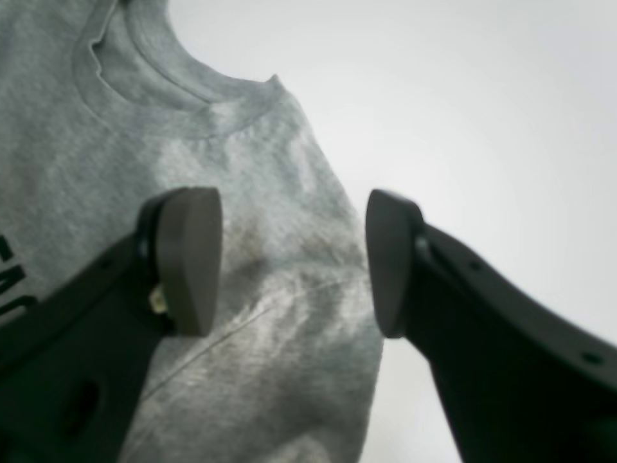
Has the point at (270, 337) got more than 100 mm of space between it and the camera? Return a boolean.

true

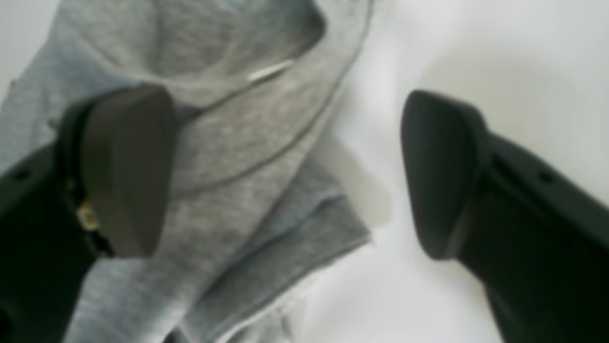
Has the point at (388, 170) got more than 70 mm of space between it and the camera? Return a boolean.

true

